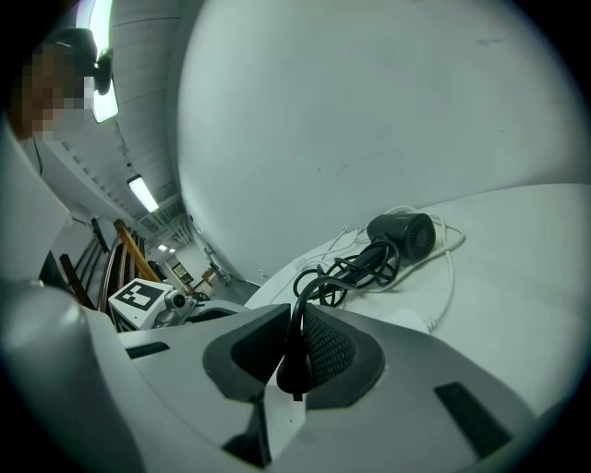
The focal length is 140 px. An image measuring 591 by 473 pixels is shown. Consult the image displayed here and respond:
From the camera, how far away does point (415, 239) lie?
0.170 meters

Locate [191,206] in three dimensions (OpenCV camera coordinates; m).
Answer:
(-1.763, -0.499, 2.001)

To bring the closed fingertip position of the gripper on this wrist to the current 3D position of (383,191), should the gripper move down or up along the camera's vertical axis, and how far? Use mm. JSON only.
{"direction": "up", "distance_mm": 176}

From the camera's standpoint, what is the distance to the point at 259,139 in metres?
0.485

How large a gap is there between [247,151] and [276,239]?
525 millimetres

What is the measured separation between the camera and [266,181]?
0.613 meters

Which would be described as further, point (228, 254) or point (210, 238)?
point (210, 238)

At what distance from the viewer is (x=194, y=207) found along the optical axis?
187.3 centimetres

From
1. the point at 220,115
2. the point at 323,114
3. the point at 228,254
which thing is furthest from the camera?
the point at 228,254

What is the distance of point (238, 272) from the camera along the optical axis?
247.5cm

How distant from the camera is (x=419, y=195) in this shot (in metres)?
0.281

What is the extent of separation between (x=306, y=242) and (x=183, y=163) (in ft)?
5.450

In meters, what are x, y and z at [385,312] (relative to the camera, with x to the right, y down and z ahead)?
(0.125, 0.108, 0.162)

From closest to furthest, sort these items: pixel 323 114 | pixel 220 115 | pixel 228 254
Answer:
pixel 323 114, pixel 220 115, pixel 228 254

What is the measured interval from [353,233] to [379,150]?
245 millimetres

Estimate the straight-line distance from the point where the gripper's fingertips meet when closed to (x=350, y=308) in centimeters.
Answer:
15.1

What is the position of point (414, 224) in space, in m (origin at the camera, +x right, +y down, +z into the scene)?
(0.170, -0.016, 0.166)

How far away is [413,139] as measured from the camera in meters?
0.222

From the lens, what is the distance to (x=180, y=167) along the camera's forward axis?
1362mm

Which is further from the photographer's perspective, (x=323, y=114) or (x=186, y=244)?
(x=186, y=244)

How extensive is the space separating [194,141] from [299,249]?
113.6 cm

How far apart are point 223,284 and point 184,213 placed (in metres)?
2.081

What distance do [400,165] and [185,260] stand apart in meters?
5.086

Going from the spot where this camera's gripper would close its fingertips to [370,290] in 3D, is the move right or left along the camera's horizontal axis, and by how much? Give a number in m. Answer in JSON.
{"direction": "right", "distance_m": 0.131}

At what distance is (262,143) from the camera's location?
1.608 feet

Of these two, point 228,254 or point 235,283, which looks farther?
point 235,283

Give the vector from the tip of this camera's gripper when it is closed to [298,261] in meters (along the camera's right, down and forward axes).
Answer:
(0.014, 0.026, 0.316)
